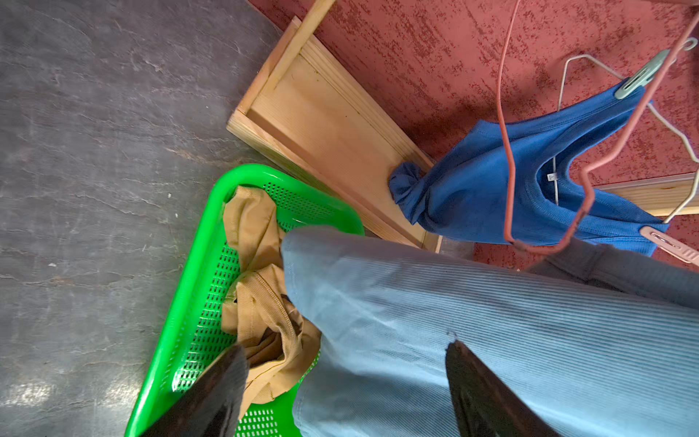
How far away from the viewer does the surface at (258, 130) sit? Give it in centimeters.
40.4 centimeters
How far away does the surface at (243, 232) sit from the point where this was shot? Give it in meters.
0.402 meters
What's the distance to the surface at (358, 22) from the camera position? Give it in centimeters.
45.8 centimeters
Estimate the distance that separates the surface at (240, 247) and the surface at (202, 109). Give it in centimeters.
22.2 centimeters
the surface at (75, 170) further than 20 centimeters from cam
Yes
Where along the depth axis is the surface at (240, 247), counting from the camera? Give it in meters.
0.403 meters
